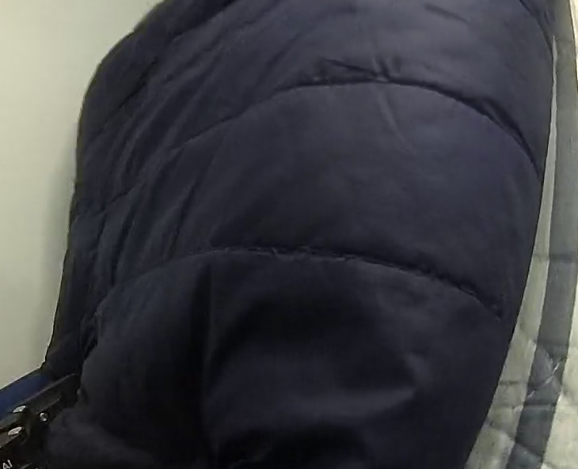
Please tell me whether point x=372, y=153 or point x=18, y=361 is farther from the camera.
Point x=18, y=361
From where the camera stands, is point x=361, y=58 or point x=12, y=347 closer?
Point x=361, y=58
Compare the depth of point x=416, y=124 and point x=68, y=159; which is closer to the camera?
Point x=416, y=124
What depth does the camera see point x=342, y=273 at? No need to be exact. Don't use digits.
Three inches
